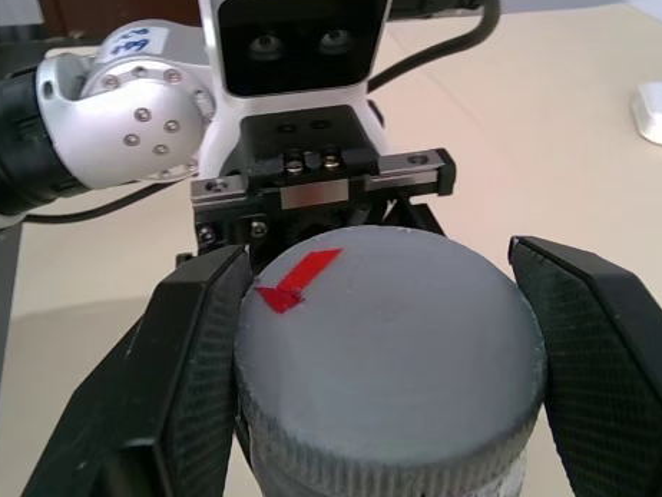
Between point (311,89) and point (353,396), the one that comes first in depth is point (353,396).
Relative to the camera, point (323,481) sits at a depth of 7.8 cm.
Point (317,106) and the lid near (391,354) differ in depth, and the closer of them is the lid near (391,354).
Point (406,264) has a depth from the camera of 10.0 cm.
The estimated depth of point (420,443) from the camera is 7.5 cm.
The photo places point (589,434) at a depth of 7.6 cm.
